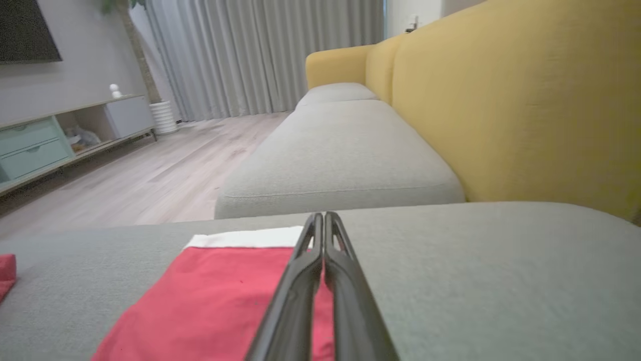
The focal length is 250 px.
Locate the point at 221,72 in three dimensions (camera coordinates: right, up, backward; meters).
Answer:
(-1.320, 1.705, -3.243)

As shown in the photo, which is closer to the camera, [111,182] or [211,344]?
[211,344]

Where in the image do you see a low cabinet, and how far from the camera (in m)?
(60, 135), 1.705 m

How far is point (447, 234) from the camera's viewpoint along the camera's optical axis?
29.1 centimetres

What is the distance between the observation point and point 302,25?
9.721ft

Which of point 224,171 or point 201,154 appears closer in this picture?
point 224,171

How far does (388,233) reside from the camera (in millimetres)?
301

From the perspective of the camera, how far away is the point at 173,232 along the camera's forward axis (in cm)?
35.8

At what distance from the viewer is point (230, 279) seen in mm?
199

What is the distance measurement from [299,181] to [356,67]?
2283mm

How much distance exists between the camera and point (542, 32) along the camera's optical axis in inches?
14.22

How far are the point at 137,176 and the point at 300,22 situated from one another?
255.8 centimetres

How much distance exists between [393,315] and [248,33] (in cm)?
368.4

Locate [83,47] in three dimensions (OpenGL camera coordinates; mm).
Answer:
(-2209, 1431, -2166)

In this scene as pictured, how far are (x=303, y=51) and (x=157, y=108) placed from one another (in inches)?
73.35

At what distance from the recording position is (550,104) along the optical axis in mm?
378

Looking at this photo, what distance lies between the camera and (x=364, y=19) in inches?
114.77

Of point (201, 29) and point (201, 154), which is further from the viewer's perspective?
point (201, 29)
